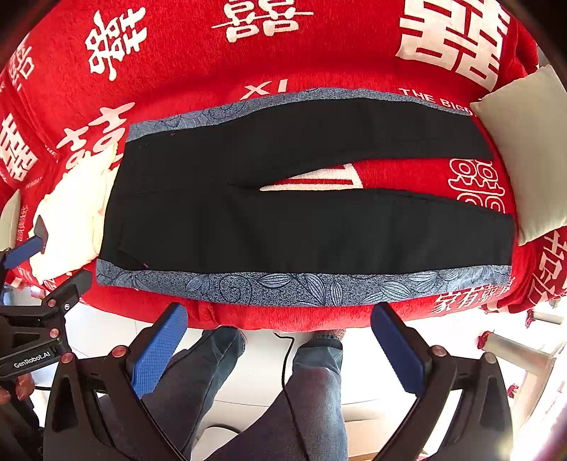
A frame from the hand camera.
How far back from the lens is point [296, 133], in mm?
317 millimeters.
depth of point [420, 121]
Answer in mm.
315 millimeters.
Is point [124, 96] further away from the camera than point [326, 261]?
Yes.
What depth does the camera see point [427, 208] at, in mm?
286 millimeters.
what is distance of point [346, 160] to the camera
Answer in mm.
305 millimeters.
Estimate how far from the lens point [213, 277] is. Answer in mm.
293 millimeters.
